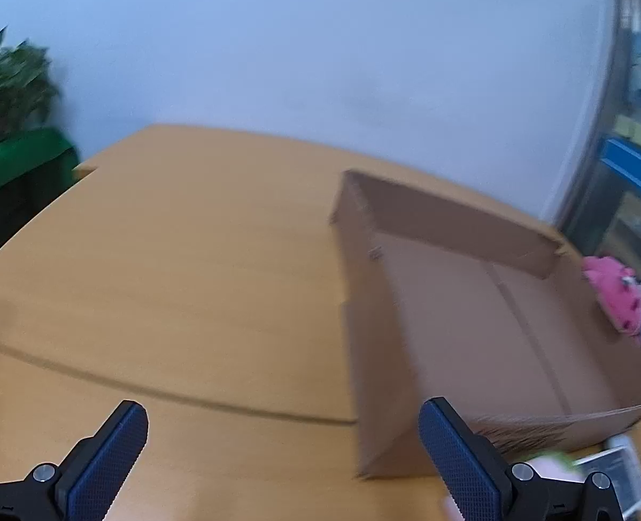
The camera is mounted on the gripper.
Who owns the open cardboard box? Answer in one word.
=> Unknown
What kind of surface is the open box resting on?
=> It is resting on a light wood-coloured tabletop.
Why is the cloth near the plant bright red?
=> It's green, not red.
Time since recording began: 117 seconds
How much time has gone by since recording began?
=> 117 seconds have gone by since recording began.
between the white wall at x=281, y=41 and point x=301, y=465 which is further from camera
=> the white wall at x=281, y=41
